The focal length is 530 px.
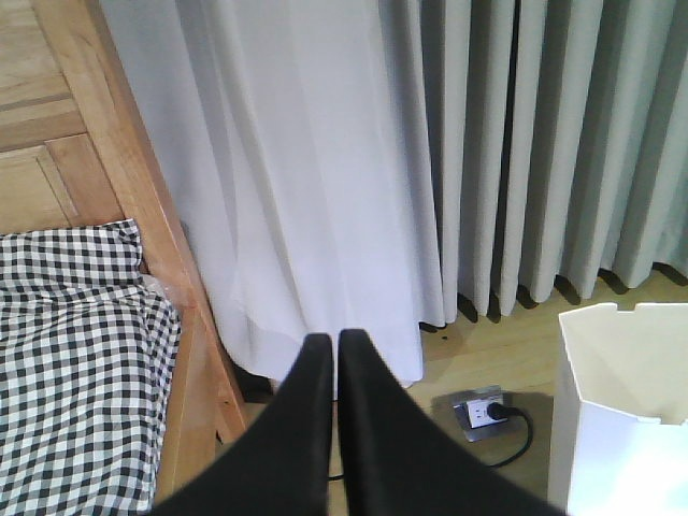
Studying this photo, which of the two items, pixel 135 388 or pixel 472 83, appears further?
pixel 472 83

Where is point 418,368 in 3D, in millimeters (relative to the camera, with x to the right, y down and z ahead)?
(195, 299, 1199)

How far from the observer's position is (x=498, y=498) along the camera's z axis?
0.06 meters

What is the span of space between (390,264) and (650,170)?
0.66 metres

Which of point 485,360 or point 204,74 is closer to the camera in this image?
point 204,74

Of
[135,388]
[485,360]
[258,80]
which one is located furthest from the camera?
[485,360]

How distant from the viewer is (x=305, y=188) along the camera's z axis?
95.5cm

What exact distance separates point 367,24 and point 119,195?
0.48 metres

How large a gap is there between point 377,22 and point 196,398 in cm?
67.1

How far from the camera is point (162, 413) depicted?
0.73m

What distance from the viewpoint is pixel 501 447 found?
43.96 inches

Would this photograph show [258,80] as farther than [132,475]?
Yes

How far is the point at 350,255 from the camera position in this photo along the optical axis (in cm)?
104.5

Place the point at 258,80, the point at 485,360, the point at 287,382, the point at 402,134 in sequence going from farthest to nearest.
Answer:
the point at 485,360 → the point at 402,134 → the point at 258,80 → the point at 287,382

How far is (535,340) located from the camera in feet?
4.39

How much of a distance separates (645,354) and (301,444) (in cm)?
85.3

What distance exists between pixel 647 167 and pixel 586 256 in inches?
9.79

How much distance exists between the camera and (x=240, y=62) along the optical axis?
0.81 m

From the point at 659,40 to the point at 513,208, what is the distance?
435mm

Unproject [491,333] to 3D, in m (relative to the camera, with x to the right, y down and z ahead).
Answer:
(0.412, 0.253, 1.375)

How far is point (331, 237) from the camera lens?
1.02 m

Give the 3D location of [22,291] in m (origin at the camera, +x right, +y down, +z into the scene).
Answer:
(-0.464, 0.084, 0.802)

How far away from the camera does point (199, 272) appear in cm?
100.5
